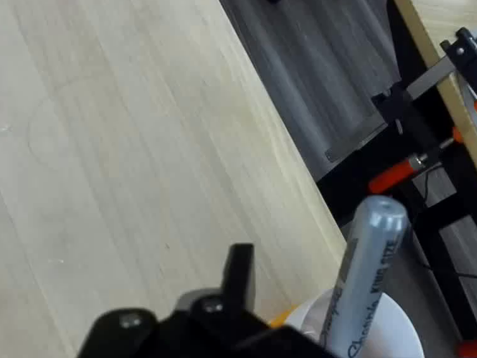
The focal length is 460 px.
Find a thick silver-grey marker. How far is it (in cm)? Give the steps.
Location: (380, 226)
Opposite edges: (339, 268), (382, 285)
Size in the image = sqrt((382 - 339)**2 + (285 - 268)**2) = 46 px
True size ~ 1.9 cm
Depth = focal length * true size / size in the image = 460 * 1.9 / 46 = 19.0 cm
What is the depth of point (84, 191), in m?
0.259
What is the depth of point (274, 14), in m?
1.579
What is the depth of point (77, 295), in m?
0.237
